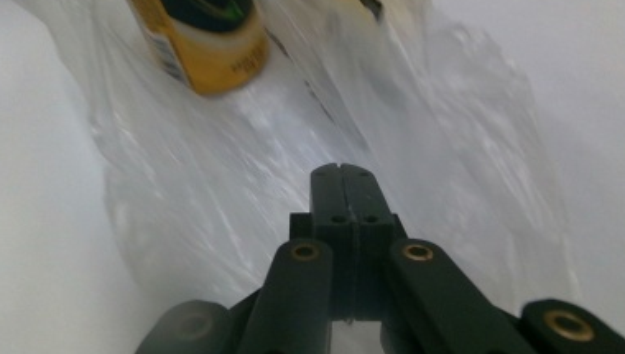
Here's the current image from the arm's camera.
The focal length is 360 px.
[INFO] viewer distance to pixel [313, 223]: 8.4 centimeters
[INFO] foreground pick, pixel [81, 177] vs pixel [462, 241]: Pixel [462, 241]
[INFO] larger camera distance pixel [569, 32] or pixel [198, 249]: Pixel [569, 32]
